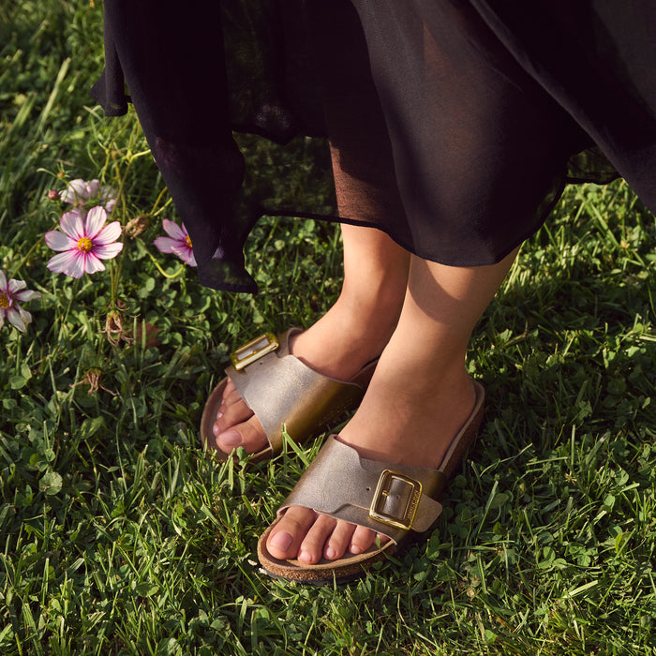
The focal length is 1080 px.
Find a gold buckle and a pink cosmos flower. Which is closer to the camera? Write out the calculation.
Gold buckle: at (385, 493), depth ≈ 88.8 cm
Pink cosmos flower: at (83, 243), depth ≈ 99.4 cm
Compare the depths: 88.8 < 99.4
Closer to the camera: gold buckle
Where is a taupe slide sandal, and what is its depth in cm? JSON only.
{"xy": [368, 502], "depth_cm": 89.0}
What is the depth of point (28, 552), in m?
0.902
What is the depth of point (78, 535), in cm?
92.4
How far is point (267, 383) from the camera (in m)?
0.972
